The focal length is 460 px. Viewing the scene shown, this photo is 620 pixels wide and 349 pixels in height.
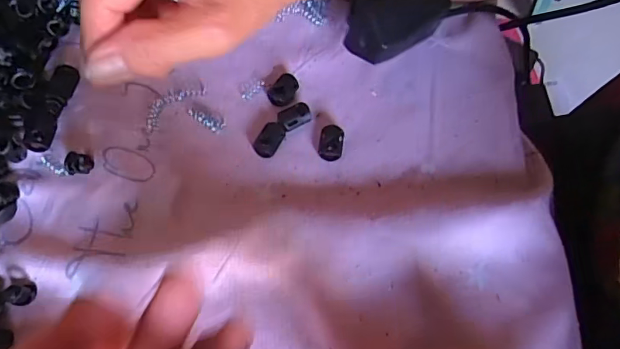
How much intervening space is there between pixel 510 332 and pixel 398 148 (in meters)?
0.119

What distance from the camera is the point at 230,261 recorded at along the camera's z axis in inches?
9.67

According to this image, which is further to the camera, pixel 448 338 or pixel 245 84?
pixel 245 84

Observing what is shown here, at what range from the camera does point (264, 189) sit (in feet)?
0.889

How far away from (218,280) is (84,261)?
0.225 feet

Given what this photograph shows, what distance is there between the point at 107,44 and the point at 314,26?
15.2 cm

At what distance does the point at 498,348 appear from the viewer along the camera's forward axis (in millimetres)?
241

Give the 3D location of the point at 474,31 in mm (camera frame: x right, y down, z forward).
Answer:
(112, -98, 317)

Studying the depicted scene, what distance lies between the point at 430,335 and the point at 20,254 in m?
0.217

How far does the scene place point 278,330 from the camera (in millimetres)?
238

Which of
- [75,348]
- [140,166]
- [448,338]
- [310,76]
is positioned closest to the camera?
[75,348]

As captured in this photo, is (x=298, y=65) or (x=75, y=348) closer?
(x=75, y=348)

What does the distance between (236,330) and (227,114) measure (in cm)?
13.0

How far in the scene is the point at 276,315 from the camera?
0.787ft

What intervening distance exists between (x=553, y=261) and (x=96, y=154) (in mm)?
265

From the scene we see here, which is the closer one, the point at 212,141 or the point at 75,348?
the point at 75,348

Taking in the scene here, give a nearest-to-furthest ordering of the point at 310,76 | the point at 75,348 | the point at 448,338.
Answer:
1. the point at 75,348
2. the point at 448,338
3. the point at 310,76

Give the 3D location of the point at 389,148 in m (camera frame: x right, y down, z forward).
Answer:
(0.049, -0.016, 0.286)

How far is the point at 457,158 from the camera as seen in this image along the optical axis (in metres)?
0.285

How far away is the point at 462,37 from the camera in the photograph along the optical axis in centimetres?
31.7

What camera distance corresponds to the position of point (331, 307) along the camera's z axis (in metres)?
0.241

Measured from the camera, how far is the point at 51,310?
23.5 cm

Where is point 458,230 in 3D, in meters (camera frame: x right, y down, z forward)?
(0.081, 0.031, 0.254)
